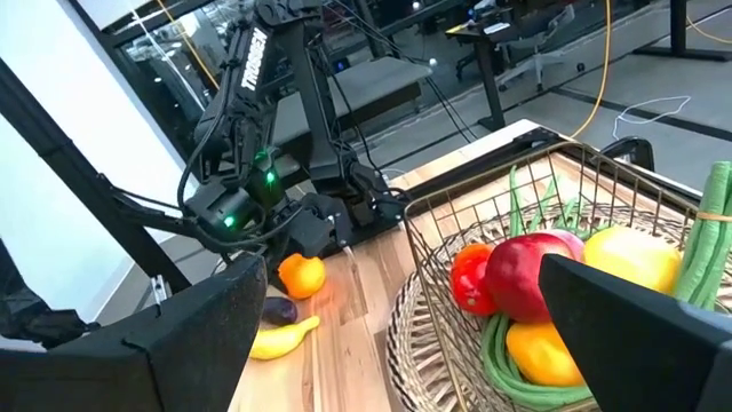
Please compute the straight-line distance between the surface at x=245, y=102 and the surface at x=261, y=337. (in centimetres) Leave out the unit.

31.3

How far back from the lens is the surface at x=57, y=204? (in centimetres) Leave out the unit.

264.2

Quick one: the surface at x=261, y=337 or the surface at x=245, y=102, which is farther out from the camera?

surface at x=261, y=337

Depth estimate for the surface at x=602, y=119, please. (in centimetres) Leave out the unit.

228.9

Compute the depth of the surface at x=308, y=343 in camera coordinates. (in centimetres) Leave out the unit.

51.0

Say which is more distant from the camera: the surface at x=459, y=299 or the surface at x=446, y=107.

surface at x=446, y=107

